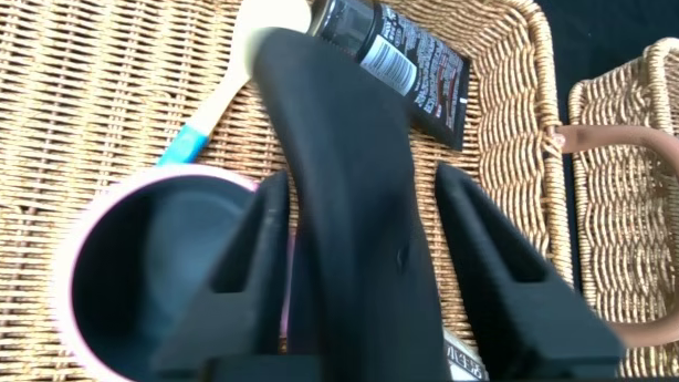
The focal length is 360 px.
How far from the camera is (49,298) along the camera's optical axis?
171 millimetres

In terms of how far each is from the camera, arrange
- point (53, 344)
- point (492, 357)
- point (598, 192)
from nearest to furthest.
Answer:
1. point (492, 357)
2. point (53, 344)
3. point (598, 192)

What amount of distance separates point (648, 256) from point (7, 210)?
1.245 feet

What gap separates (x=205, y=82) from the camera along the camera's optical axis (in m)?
0.215

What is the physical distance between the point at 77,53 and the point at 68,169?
0.067 metres

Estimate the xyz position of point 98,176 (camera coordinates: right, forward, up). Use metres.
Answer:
(-0.129, 0.188, 0.008)

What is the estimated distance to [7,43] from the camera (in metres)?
0.185

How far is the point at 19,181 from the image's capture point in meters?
0.176

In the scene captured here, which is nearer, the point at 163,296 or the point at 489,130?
the point at 163,296

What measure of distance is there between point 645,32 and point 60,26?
50.7 cm

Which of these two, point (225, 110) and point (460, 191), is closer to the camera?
point (460, 191)

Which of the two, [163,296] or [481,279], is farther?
[163,296]

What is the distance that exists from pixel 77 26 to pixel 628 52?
464 mm

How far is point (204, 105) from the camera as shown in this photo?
0.676 feet

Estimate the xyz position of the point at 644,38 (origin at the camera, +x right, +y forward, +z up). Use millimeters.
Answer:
(311, 368, 156)

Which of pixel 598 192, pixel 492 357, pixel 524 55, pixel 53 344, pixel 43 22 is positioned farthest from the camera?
pixel 598 192

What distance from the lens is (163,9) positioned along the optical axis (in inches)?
8.43

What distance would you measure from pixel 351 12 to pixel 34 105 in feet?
0.580

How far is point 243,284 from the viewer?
8.0cm

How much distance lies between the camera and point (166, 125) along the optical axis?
0.203 meters

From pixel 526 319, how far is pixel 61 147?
0.728 ft

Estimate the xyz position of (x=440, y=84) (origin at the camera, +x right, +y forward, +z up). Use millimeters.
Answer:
(69, 244, 72)

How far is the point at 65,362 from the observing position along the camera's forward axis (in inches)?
6.61
